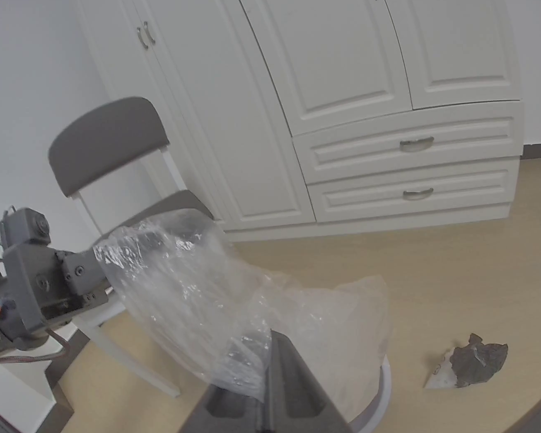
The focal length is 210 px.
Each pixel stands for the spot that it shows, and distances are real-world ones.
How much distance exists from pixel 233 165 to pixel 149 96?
0.488 metres

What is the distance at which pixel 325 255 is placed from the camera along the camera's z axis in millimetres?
822

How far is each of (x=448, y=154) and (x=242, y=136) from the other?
712 mm

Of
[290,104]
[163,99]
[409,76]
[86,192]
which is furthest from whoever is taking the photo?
[86,192]

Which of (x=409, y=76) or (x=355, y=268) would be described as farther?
(x=355, y=268)

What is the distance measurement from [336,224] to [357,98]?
487 millimetres

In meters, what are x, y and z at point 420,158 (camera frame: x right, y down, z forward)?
(0.482, -0.186, 0.600)

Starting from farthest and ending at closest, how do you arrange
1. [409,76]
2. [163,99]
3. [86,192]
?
1. [86,192]
2. [163,99]
3. [409,76]

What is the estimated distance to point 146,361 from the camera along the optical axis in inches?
24.16

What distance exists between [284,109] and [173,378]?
947 millimetres

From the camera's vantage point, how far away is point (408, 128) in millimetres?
566

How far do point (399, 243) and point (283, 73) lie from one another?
71.0 cm

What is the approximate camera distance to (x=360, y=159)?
675 mm

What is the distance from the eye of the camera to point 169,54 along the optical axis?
65.2 cm

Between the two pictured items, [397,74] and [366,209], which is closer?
[397,74]

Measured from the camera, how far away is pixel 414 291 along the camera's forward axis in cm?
54.6

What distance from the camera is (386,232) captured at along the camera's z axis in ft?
2.627

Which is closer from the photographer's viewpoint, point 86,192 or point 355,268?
point 355,268

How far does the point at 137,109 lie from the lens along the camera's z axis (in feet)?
1.822

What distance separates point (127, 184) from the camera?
3.676 ft

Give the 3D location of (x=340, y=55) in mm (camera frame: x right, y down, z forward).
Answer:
(207, -468, 525)

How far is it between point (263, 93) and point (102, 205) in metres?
1.009

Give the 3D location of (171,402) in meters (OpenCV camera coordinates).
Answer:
(-0.287, 0.545, 0.464)
